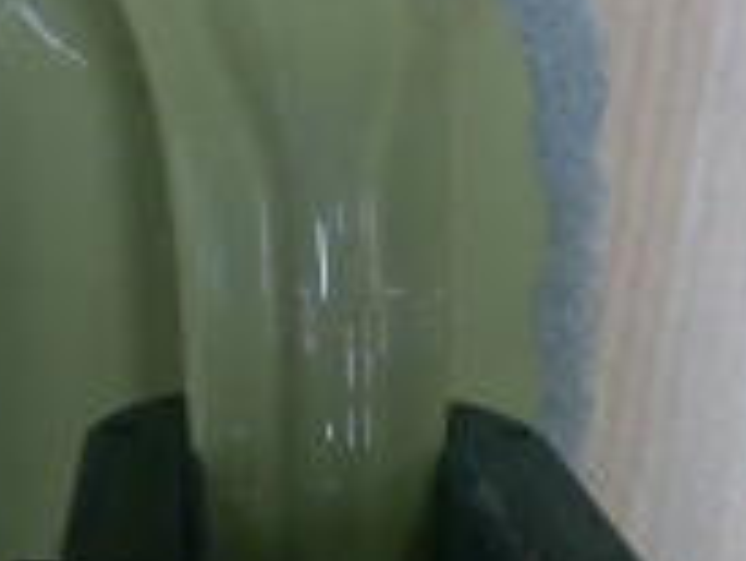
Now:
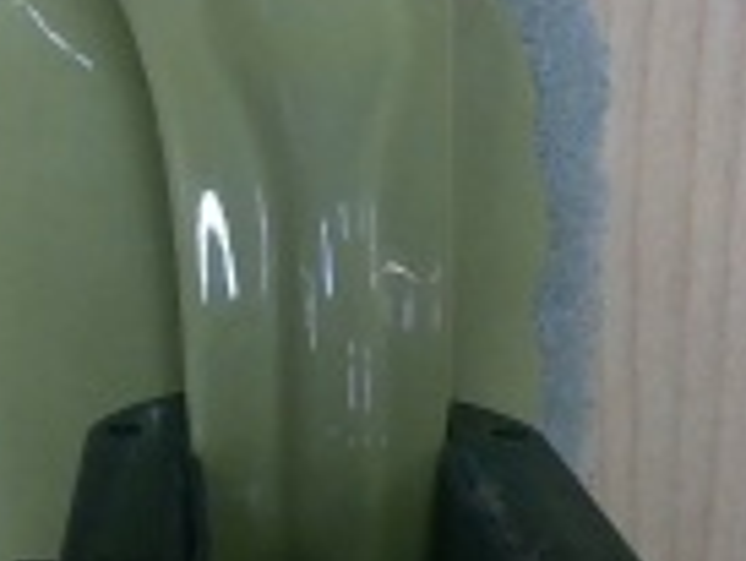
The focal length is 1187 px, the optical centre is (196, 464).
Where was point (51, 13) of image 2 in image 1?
moved
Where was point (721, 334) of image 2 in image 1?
hidden
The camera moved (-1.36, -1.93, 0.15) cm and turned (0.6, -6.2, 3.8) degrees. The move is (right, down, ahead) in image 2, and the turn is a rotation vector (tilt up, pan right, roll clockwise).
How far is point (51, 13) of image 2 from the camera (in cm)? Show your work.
Match in image 1: it moved, so can't triangulate
Depth ≈ 10.9 cm
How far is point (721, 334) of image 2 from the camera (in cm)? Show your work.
Match in image 1: hidden, so can't triangulate
Depth ≈ 18.0 cm
